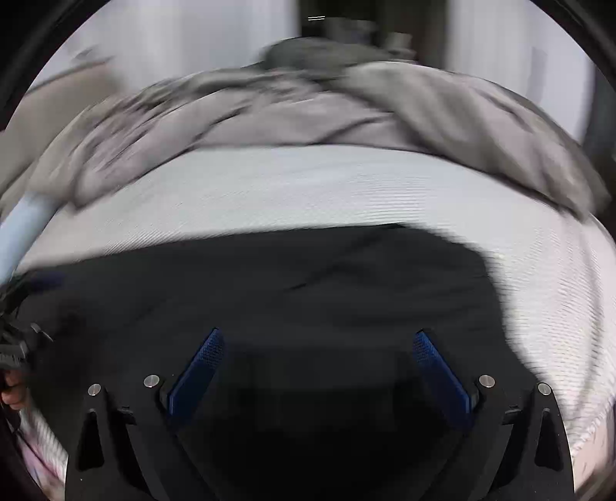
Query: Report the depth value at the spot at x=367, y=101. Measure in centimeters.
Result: 45.1
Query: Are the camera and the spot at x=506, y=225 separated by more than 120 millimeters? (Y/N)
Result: Y
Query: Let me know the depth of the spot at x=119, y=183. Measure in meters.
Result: 0.449
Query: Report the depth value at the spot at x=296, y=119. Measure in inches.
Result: 18.6
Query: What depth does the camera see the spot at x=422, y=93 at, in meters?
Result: 0.372
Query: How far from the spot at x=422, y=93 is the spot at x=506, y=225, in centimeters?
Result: 33.3
